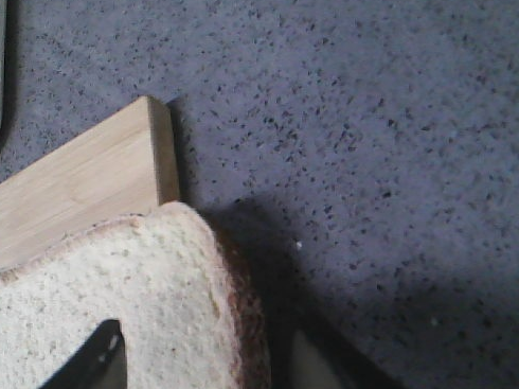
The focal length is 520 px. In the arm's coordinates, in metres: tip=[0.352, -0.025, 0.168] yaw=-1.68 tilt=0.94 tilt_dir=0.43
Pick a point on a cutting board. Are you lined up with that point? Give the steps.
Cutting board: pixel (117, 169)
Where the gripper would land if lowered vertically: (338, 376)
Offset right in the image ≈ -0.088 m
Offset up in the image ≈ 0.095 m
Image right, in the arm's axes = (cos(yaw), sin(yaw)) = (cos(-1.68), sin(-1.68)) = (-0.109, -0.994)
Image up, in the arm's axes = (-sin(yaw), cos(yaw)) = (0.994, -0.109)
Move = offset right × image right + offset up × image up = -0.088 × (-0.109, -0.994) + 0.095 × (0.994, -0.109) = (0.104, 0.077) m
New position = tip + move = (0.352, -0.025) + (0.104, 0.077) = (0.456, 0.052) m
Length of the move = √(0.104² + 0.077²) = 0.129 m
Lined up (within 0.02 m)? 0.129 ≥ 0.02, so no
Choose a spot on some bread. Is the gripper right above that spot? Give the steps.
Bread: pixel (157, 271)
Where the gripper would land if lowered vertically: (338, 376)
Offset right in the image ≈ -0.047 m
Offset up in the image ≈ 0.035 m
Image right, in the arm's axes = (cos(yaw), sin(yaw)) = (cos(-1.68), sin(-1.68)) = (-0.109, -0.994)
Image up, in the arm's axes = (-sin(yaw), cos(yaw)) = (0.994, -0.109)
Move = offset right × image right + offset up × image up = -0.047 × (-0.109, -0.994) + 0.035 × (0.994, -0.109) = (0.040, 0.043) m
New position = tip + move = (0.352, -0.025) + (0.040, 0.043) = (0.392, 0.018) m
Length of the move = √(0.040² + 0.043²) = 0.059 m
Lined up (within 0.02 m)? 0.059 ≥ 0.02, so no
